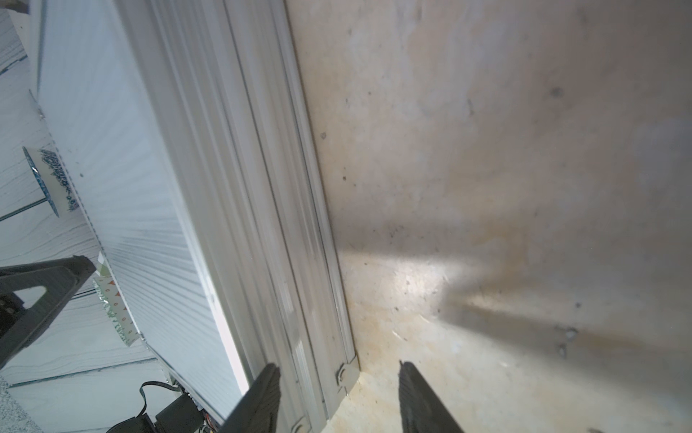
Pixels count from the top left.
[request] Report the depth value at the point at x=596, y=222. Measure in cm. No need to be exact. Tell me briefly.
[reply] The distance between the lens and the point at x=596, y=222 is 6 cm.
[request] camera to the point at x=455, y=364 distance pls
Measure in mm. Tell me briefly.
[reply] In this image, the depth of the point at x=455, y=364 is roughly 107 mm.
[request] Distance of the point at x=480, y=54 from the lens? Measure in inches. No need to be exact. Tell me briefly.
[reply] The point at x=480, y=54 sits 3 in from the camera.
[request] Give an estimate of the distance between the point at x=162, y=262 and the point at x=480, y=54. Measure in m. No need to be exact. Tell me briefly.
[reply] As the crow flies, the point at x=162, y=262 to the point at x=480, y=54 is 0.15 m.
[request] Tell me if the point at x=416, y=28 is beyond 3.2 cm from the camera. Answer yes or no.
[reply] yes
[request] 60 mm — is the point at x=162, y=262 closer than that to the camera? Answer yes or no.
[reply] no
